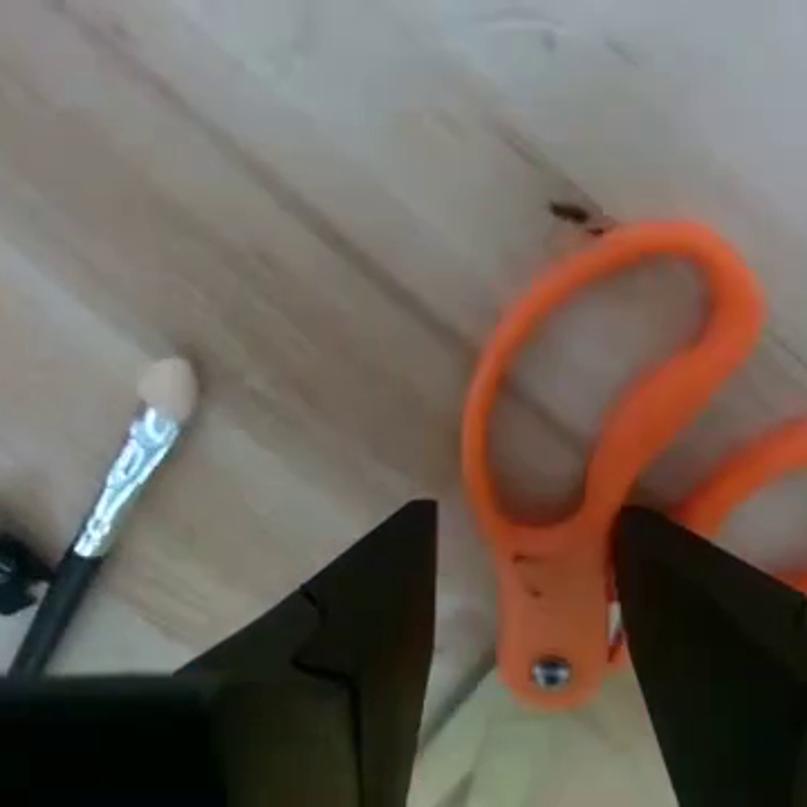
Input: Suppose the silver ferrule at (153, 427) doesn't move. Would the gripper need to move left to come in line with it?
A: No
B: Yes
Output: B
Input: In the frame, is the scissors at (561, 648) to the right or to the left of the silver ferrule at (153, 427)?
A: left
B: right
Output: B
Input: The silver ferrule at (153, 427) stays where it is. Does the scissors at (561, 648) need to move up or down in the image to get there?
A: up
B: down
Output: A
